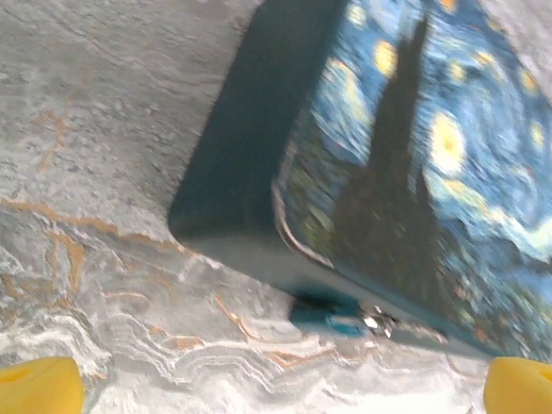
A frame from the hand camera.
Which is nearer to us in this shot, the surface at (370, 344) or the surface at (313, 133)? surface at (313, 133)
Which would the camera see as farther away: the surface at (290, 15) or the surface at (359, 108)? surface at (290, 15)
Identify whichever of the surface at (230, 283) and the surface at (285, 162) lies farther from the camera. surface at (230, 283)
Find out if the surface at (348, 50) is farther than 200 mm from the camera No.
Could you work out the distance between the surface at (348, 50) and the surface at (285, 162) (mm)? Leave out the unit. 42
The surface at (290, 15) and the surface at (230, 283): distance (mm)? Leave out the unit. 107
